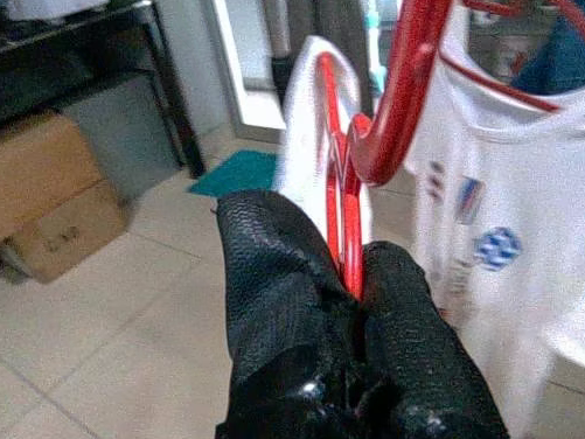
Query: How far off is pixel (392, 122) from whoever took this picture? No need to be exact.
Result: 7 cm
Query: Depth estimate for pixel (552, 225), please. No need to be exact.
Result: 37 cm
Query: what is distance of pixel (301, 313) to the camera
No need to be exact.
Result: 7 cm
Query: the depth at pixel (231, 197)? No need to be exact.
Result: 10 cm
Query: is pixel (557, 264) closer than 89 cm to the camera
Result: yes
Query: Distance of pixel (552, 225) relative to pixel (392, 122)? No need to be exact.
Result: 36 cm
